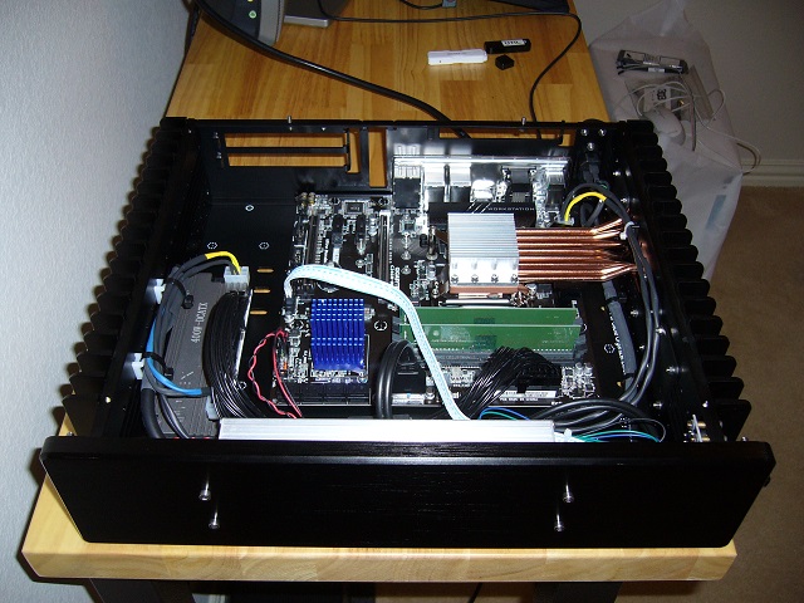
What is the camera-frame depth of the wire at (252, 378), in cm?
58.8
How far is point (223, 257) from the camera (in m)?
0.617
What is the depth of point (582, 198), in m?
0.691
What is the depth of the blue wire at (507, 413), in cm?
54.9
